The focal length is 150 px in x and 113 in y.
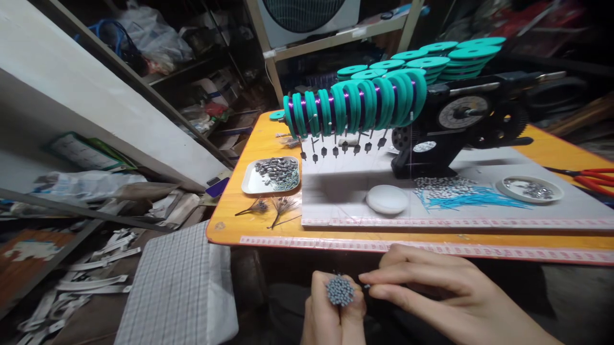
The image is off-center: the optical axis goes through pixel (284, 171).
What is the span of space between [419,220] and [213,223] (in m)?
0.36

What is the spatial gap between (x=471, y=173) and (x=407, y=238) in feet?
0.63

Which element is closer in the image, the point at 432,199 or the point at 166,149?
the point at 432,199

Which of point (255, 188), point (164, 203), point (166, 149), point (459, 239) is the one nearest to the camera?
point (459, 239)

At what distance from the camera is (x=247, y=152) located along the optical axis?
480 millimetres

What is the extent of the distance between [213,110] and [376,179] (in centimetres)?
124.3

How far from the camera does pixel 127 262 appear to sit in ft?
2.10

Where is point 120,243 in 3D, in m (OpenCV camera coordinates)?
(-0.681, 0.397, 0.633)

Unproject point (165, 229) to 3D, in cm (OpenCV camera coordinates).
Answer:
(-65.8, 42.6, 84.6)

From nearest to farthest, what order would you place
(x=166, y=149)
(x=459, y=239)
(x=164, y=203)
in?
(x=459, y=239), (x=166, y=149), (x=164, y=203)

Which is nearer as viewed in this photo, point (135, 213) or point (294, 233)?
point (294, 233)

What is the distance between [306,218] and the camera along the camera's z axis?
0.26 m

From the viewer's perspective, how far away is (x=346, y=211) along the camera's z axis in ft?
0.84

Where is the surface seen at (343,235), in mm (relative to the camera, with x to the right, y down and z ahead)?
(92, 134, 238)

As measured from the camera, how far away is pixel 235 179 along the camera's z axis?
0.40m

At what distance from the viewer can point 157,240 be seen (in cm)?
55.0

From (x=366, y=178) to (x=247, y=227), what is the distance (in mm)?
263

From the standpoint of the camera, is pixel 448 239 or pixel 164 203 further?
pixel 164 203

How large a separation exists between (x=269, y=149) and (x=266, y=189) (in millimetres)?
178

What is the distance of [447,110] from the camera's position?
18.7cm

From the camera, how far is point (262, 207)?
0.989 feet

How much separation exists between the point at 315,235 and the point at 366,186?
14.9cm

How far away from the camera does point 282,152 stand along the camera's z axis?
1.427ft
